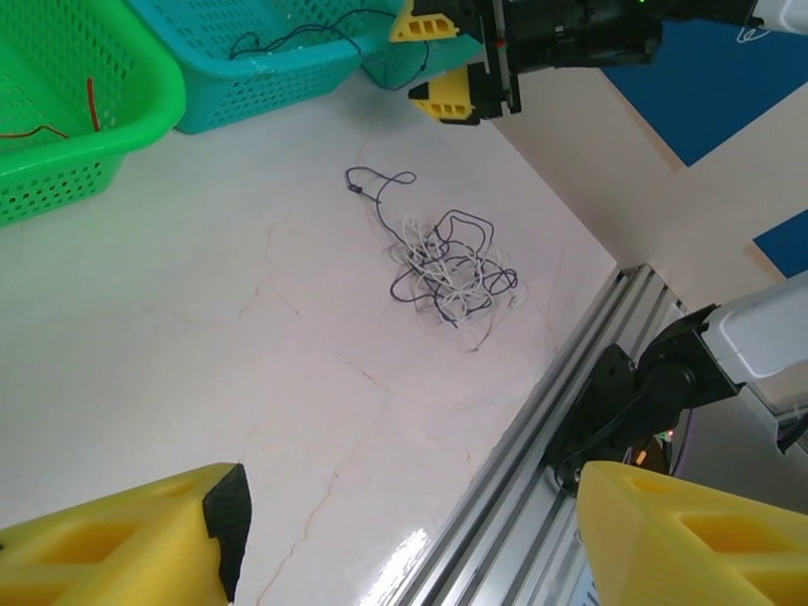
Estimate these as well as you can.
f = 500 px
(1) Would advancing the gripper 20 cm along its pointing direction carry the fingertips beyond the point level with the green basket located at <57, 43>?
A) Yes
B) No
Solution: B)
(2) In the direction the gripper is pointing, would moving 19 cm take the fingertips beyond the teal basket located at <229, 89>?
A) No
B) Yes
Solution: A)
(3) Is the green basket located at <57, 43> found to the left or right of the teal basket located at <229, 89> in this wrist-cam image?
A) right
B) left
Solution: B)
